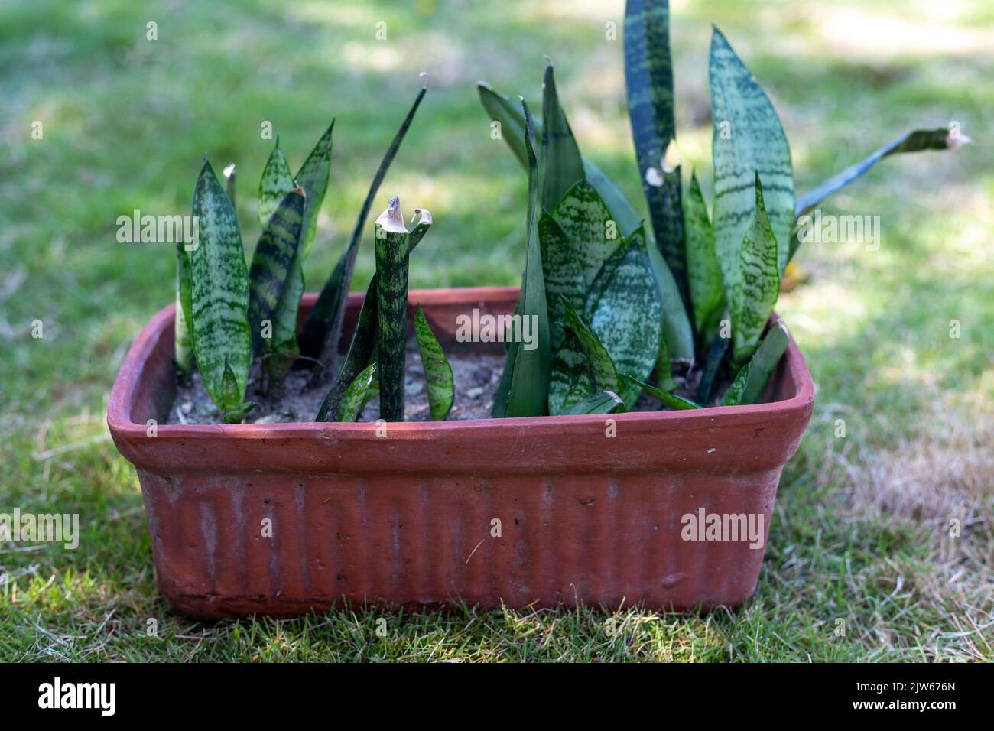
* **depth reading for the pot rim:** 35.8 inches
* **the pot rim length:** 17.3 inches
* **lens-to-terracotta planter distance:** 37.1 inches
